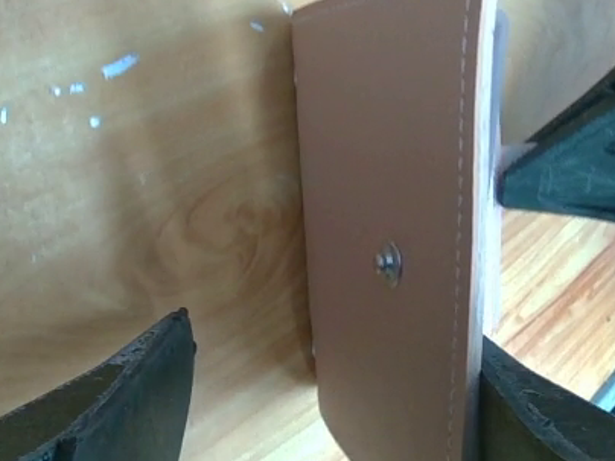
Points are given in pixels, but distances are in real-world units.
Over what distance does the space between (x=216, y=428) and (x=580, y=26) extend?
8.39 inches

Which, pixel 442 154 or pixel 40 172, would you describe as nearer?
pixel 442 154

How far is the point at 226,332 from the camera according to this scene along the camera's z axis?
16.8 cm

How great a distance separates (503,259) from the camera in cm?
24.8

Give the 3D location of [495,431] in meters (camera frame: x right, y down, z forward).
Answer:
(0.029, 0.031, 0.099)

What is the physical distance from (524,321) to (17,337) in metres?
0.20

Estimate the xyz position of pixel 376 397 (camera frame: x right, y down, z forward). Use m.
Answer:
(0.016, 0.039, 0.151)

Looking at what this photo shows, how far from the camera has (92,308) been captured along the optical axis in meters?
0.14

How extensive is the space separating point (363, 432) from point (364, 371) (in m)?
0.02

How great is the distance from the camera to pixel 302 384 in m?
0.19

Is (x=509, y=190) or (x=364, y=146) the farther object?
(x=509, y=190)

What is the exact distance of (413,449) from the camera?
0.442 ft

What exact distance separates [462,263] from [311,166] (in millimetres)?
66

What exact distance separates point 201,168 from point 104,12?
0.131 feet

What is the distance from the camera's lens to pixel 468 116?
105mm

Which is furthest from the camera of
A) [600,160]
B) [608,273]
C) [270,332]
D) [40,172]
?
[608,273]

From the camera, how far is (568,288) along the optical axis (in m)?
0.28

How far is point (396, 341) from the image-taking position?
138 millimetres

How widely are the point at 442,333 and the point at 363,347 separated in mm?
37

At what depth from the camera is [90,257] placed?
0.14 meters

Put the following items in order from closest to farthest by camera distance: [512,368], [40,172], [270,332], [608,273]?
[512,368] < [40,172] < [270,332] < [608,273]

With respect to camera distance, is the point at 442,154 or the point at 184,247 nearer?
the point at 442,154

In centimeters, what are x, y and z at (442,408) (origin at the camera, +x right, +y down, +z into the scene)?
(2.5, 3.4, 12.2)
